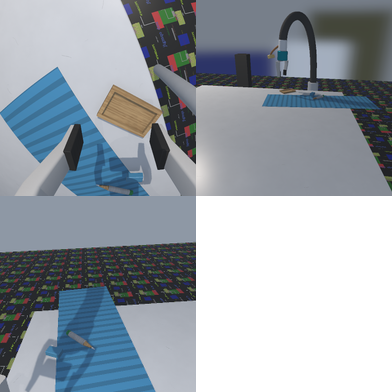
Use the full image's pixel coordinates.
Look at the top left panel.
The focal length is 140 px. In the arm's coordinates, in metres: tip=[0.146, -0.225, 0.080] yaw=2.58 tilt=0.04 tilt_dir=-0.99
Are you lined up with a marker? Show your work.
Marker: at (116, 189)
Where the gripper would land: (118, 93)
Gap right in the image ≈ -0.003 m
Gap up in the image ≈ -0.282 m
Image right, in the arm's axes = (cos(yaw), sin(yaw)) = (cos(2.58), sin(2.58)) = (-0.846, 0.533)
Image up, in the arm's axes = (-sin(yaw), cos(yaw)) = (-0.533, -0.846)
Move = gap right · image right + gap up · image up = -0.003 · (-0.846, 0.533) + (-0.282) · (-0.533, -0.846) = (0.153, 0.237) m
New position = tip + move = (0.146, -0.225) + (0.153, 0.237) = (0.299, 0.012) m
Length of the move = √(0.153² + 0.237²) = 0.282 m
Lined up (within 0.02 m)? 0.282 ≥ 0.02, so no
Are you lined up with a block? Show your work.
Block: at (134, 177)
Where the gripper would land: (118, 93)
Gap right in the image ≈ 0.041 m
Gap up in the image ≈ -0.215 m
Image right, in the arm's axes = (cos(yaw), sin(yaw)) = (cos(2.58), sin(2.58)) = (-0.846, 0.533)
Image up, in the arm's axes = (-sin(yaw), cos(yaw)) = (-0.533, -0.846)
Move = gap right · image right + gap up · image up = 0.041 · (-0.846, 0.533) + (-0.215) · (-0.533, -0.846) = (0.080, 0.204) m
New position = tip + move = (0.146, -0.225) + (0.080, 0.204) = (0.226, -0.021) m
Length of the move = √(0.080² + 0.204²) = 0.219 m
Lined up (within 0.02 m)? 0.219 ≥ 0.02, so no
